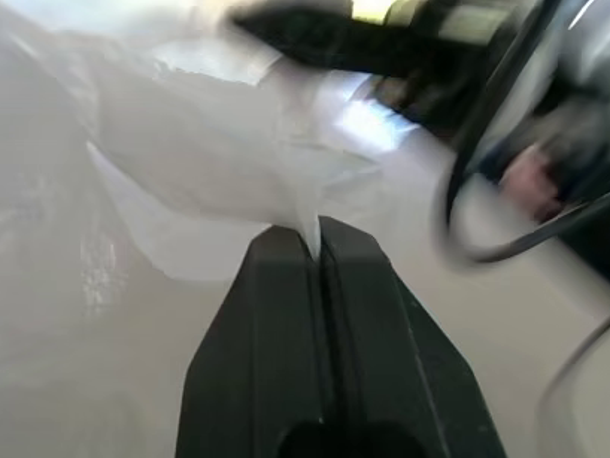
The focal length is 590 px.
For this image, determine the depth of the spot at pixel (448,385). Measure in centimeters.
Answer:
6.3 centimeters.
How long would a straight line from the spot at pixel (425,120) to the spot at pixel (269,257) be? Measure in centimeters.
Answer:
16.6 centimeters.
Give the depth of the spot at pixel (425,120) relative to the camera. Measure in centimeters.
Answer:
22.8 centimeters.
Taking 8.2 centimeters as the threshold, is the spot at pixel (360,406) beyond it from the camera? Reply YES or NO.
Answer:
NO.
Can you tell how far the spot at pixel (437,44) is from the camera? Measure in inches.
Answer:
8.3 inches.
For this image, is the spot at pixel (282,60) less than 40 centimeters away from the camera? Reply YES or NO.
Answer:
YES.
